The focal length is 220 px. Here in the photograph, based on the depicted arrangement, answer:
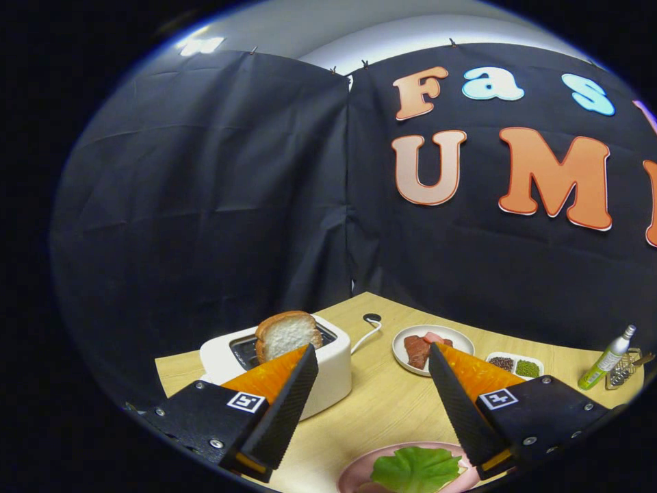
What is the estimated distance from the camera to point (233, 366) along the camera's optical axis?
206mm

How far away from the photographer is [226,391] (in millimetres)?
72

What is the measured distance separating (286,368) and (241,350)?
17.4 cm

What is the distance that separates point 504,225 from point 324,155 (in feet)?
2.980

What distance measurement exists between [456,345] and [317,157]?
1.080 meters

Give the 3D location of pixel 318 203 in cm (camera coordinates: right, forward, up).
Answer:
(-5.3, 107.0, 24.0)

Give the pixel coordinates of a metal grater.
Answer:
(624,370)

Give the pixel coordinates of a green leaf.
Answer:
(417,468)

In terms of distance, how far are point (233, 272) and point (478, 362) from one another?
2.924ft

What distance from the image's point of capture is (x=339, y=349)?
0.261m

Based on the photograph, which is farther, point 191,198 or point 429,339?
point 191,198

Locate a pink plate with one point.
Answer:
[355,472]

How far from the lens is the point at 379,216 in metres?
1.025

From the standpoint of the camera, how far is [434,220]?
76.0 cm

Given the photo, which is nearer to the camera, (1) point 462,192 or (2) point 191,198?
(1) point 462,192

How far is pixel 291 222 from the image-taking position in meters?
1.019

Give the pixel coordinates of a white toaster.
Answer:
[333,356]

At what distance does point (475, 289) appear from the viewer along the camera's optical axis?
629 mm

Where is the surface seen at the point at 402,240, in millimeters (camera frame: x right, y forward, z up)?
(310, 916, 30)

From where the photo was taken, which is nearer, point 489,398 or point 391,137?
point 489,398

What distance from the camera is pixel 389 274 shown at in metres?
1.006
